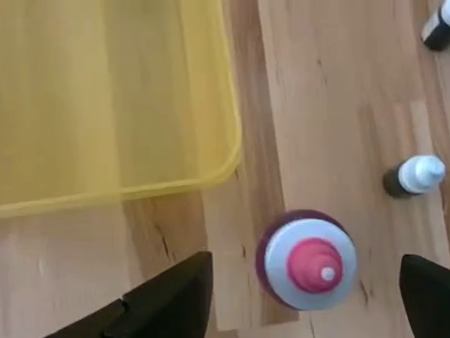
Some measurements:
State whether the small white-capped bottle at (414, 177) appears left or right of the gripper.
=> right
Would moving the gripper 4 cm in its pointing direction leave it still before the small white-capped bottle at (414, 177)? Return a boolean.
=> true
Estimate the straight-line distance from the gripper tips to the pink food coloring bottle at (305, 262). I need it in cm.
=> 1.0 cm
